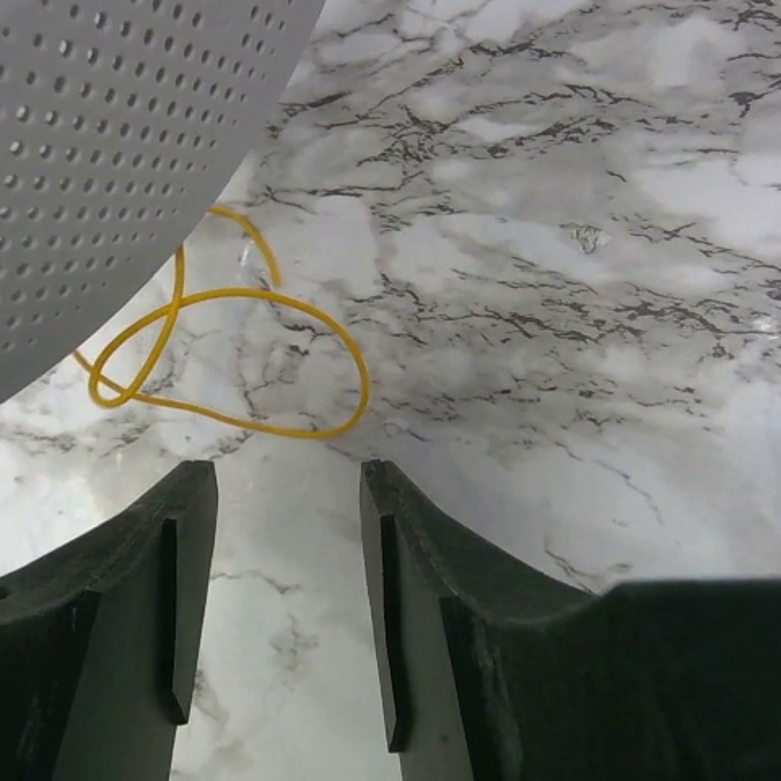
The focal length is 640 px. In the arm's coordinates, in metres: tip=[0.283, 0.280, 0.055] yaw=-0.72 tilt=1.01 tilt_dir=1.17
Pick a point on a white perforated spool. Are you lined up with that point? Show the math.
White perforated spool: at (4, 161)
Going straight down, the gripper lands at: (355, 468)
Gap right in the picture ~ 0.000 m
Gap up in the picture ~ 0.047 m
Picture right, in the arm's axes = (cos(yaw), sin(yaw)) = (cos(-0.72), sin(-0.72)) = (0.752, -0.659)
Picture up, in the arm's axes = (-sin(yaw), cos(yaw)) = (0.659, 0.752)
Move = gap right * picture right + gap up * picture up = 0.000 * (0.752, -0.659) + 0.047 * (0.659, 0.752) = (0.031, 0.035) m
New position = tip + move = (0.283, 0.280) + (0.031, 0.035) = (0.314, 0.315) m
Distance to move = sqrt(0.031**2 + 0.035**2) = 0.047 m
Lined up (within 0.02 m)? 0.047 >= 0.02, so no
